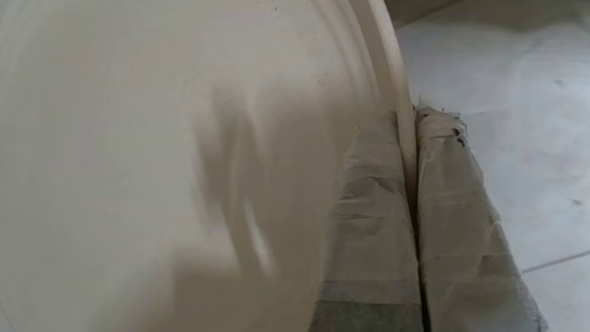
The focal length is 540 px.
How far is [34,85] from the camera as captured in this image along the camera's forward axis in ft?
0.664

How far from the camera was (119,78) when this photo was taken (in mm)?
191

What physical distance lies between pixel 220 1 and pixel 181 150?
51 millimetres

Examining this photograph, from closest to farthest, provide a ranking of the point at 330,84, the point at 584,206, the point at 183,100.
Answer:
the point at 330,84, the point at 183,100, the point at 584,206

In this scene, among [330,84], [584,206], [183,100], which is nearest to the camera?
[330,84]

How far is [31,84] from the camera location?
203 millimetres

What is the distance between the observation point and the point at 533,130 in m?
0.591

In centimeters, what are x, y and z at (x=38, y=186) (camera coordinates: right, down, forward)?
(-9.1, 0.7, 20.5)

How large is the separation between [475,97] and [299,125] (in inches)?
19.93

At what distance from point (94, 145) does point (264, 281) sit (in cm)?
7.8

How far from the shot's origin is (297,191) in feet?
0.544

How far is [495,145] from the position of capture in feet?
1.998

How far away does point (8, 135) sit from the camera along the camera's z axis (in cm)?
20.7

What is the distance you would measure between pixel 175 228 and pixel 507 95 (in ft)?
1.689

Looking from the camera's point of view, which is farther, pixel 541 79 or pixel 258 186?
pixel 541 79

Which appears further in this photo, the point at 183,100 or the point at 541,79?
the point at 541,79

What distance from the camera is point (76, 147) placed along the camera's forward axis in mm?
200

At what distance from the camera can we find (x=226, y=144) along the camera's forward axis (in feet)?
0.582

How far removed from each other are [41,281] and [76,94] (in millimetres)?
68

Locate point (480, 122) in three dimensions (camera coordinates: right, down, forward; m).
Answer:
(0.220, -0.052, 0.615)

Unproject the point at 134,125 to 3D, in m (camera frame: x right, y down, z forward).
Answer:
(-0.054, -0.014, 0.191)

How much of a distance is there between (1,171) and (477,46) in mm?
537
